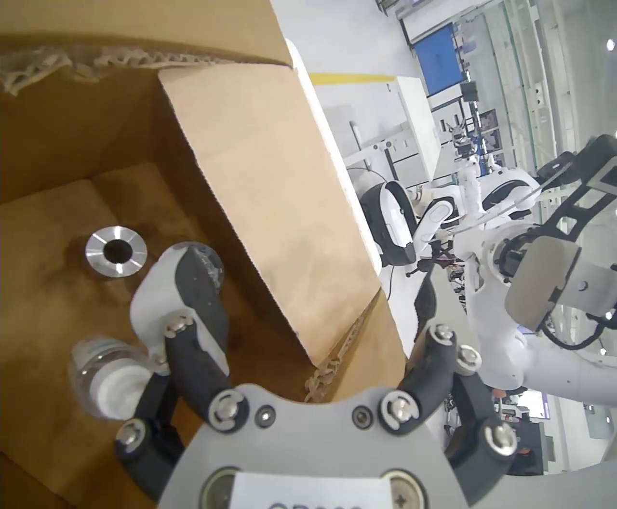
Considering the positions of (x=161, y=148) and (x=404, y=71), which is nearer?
(x=161, y=148)

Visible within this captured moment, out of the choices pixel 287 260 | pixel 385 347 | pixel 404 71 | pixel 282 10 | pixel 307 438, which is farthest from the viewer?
pixel 404 71

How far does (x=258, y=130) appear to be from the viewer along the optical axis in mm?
160

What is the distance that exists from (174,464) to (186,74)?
0.581 feet

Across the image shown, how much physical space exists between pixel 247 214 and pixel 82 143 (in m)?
0.12

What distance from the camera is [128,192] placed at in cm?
21.2

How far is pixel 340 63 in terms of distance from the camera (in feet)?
7.22

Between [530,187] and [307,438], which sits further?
[530,187]

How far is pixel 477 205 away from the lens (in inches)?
52.38

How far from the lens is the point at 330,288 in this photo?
0.20 meters

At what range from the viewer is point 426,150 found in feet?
4.49

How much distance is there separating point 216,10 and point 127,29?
65mm

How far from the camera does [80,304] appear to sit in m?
0.18

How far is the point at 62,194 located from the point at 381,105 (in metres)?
3.40

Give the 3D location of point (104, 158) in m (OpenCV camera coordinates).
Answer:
(-0.171, -0.077, 0.176)

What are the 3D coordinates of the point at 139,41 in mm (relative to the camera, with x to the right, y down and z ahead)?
(-83, -100, 98)

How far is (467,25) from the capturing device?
4192 mm

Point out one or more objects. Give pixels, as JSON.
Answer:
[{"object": "bottle", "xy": [109, 380]}, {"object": "metal ring", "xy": [115, 251]}]
